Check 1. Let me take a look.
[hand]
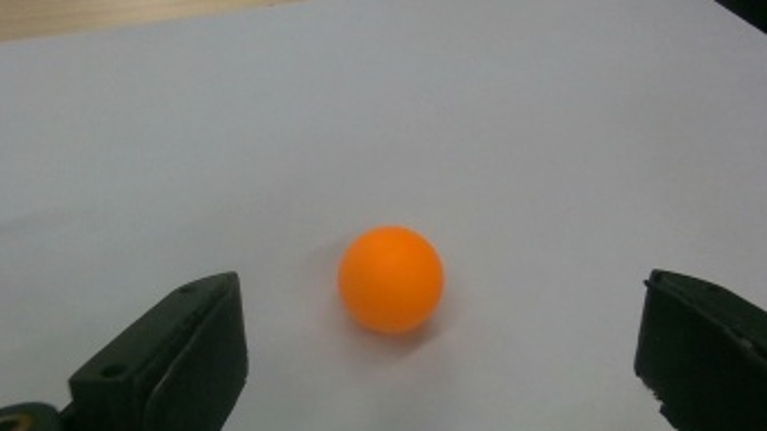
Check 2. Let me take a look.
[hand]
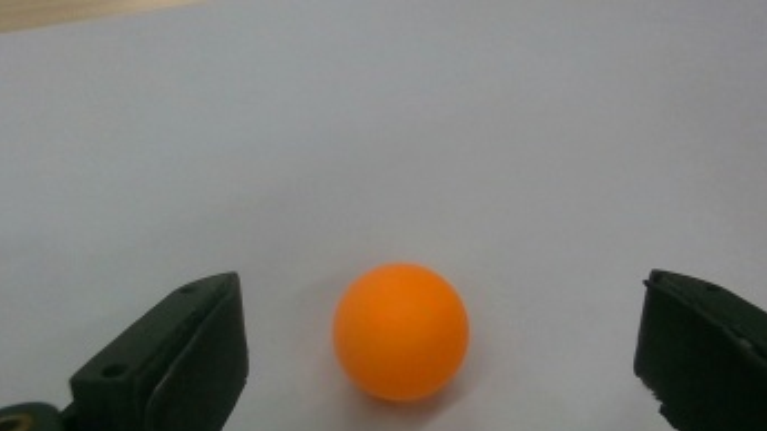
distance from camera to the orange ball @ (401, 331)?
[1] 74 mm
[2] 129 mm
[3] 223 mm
[2] 129 mm
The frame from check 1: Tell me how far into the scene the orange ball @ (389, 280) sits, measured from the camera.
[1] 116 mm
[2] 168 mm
[2] 168 mm
